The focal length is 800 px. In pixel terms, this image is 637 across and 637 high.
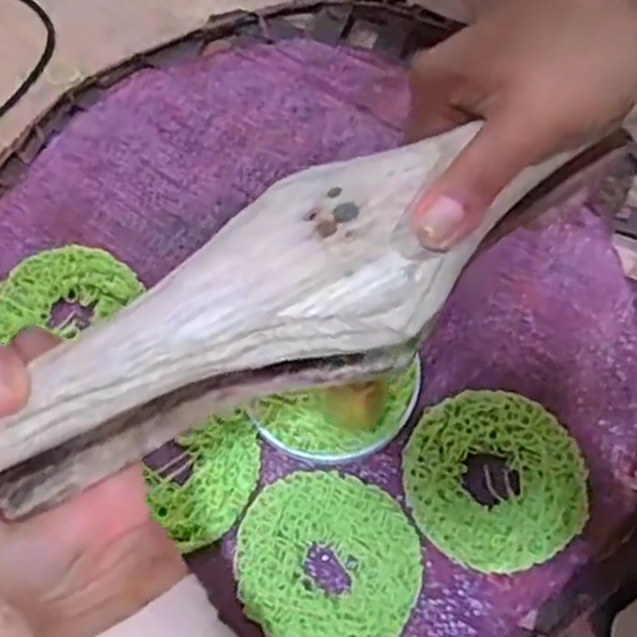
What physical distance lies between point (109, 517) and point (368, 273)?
129 mm

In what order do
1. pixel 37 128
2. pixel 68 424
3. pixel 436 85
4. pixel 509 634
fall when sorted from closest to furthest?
1. pixel 68 424
2. pixel 436 85
3. pixel 509 634
4. pixel 37 128

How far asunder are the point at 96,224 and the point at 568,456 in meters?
0.266

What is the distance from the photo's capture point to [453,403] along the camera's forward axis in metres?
0.386

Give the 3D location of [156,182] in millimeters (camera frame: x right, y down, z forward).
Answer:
(-90, -75, 439)

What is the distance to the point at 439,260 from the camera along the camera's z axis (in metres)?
0.255

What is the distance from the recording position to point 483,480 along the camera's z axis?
0.376 metres

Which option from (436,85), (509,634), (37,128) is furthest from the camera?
(37,128)

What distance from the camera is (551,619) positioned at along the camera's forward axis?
355 mm

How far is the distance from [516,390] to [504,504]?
5.8 centimetres

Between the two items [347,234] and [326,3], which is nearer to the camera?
[347,234]

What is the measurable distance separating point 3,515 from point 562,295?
28.5 centimetres

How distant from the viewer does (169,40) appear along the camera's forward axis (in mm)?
477

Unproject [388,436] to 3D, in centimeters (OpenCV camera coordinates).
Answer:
(3.3, 5.5, 37.8)

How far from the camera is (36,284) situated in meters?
0.405

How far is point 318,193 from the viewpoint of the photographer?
0.865 feet

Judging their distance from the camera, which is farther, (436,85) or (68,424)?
(436,85)

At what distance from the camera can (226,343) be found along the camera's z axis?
0.796 ft

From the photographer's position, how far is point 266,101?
1.501ft

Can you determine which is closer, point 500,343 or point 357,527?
point 357,527

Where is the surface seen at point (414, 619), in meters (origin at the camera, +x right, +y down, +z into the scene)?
(0.042, 0.130, 0.353)

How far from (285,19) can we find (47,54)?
5.76 inches

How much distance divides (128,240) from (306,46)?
0.521ft
